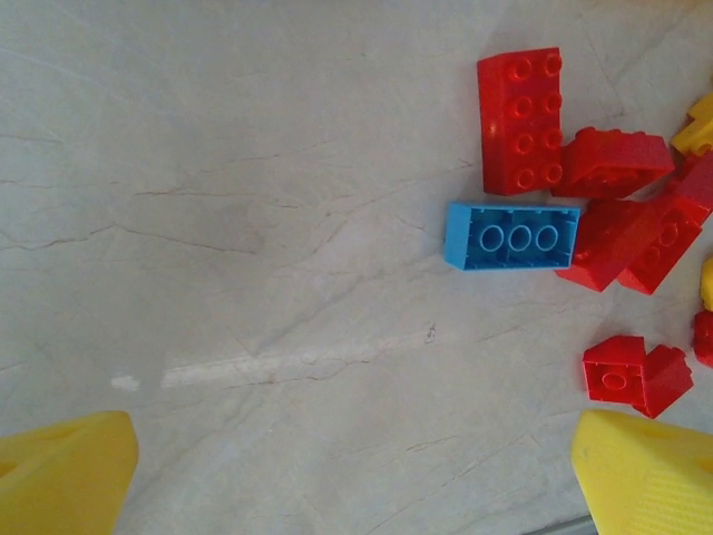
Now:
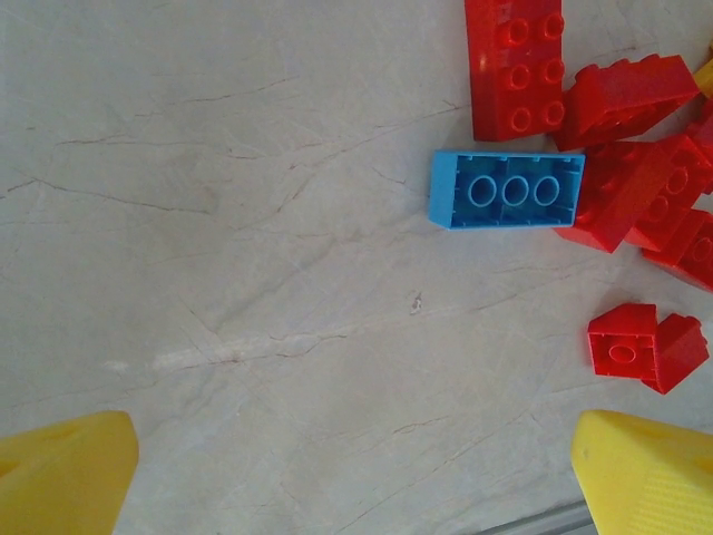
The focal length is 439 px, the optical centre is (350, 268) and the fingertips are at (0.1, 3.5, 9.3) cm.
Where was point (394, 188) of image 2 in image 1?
[414, 233]
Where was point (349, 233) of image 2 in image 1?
[374, 271]
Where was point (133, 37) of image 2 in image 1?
[202, 108]
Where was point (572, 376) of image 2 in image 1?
[568, 400]
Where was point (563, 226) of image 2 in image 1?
[561, 268]
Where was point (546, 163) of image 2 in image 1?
[546, 214]
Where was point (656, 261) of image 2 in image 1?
[645, 298]
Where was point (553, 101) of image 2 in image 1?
[552, 163]
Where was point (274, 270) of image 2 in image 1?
[308, 302]
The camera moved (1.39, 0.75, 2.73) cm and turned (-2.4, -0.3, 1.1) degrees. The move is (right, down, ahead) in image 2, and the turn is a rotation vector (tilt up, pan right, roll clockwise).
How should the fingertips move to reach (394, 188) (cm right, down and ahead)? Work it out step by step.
In image 1: (414, 233)
Lens distortion: small
With the camera's turn undone = (414, 233) rotated by (2.4, 0.3, -1.1) degrees = (416, 213)
Disparity in y = 213 − 188 = 25 px
Pixels from centre = 213 − 268 = -55 px
Depth = (focal length × move down − pixels from centre × move ahead) ÷ disparity = (439 × 0.75 − (-55) × 2.73) ÷ 25 = (329.25 − (-150.15)) ÷ 25 = 479.4 ÷ 25 = 19.2 cm
Right of the camera = (x − centre x) × depth ÷ focal length = (394 − 350) × 19.2 ÷ 439 = 1.9 cm
Down from the camera = (y − centre y) × depth ÷ focal length = (188 − 268) × 19.2 ÷ 439 = -3.5 cm
From the fingertips = (right, down, depth) − fingertips = (1.9, -3.5, 19.2) − (0.1, 3.5, 9.3) = (1.8, -7.0, 9.9) cm
Would closing now pinch that exact spot? no
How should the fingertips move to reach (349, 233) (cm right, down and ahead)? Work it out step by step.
In image 1: (374, 271)
Lens distortion: small
With the camera's turn undone = (374, 271) rotated by (2.4, 0.3, -1.1) degrees = (376, 252)
Disparity in x = 376 − 349 = 27 px
Pixels from centre = 376 − 350 = 26 px
Depth = (focal length × move right − pixels from centre × move ahead) ÷ disparity = (439 × 1.39 − 26 × 2.73) ÷ 27 = (610.21 − 70.98) ÷ 27 = 539.23 ÷ 27 = 20.0 cm
Right of the camera = (x − centre x) × depth ÷ focal length = (349 − 350) × 20.0 ÷ 439 = 0.0 cm
Down from the camera = (y − centre y) × depth ÷ focal length = (233 − 268) × 20.0 ÷ 439 = -1.6 cm
From the fingertips = (right, down, depth) − fingertips = (0.0, -1.6, 20.0) − (0.1, 3.5, 9.3) = (-0.1, -5.1, 10.7) cm
Would closing now pinch that exact spot? no
